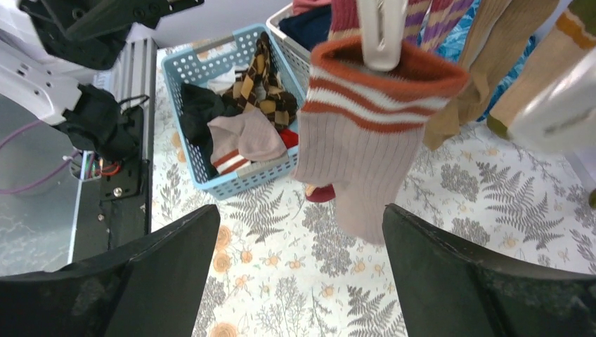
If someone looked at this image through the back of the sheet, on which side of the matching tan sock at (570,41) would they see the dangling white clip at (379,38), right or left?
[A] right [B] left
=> [A]
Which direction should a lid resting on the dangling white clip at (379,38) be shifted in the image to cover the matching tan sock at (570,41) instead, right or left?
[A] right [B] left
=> [A]
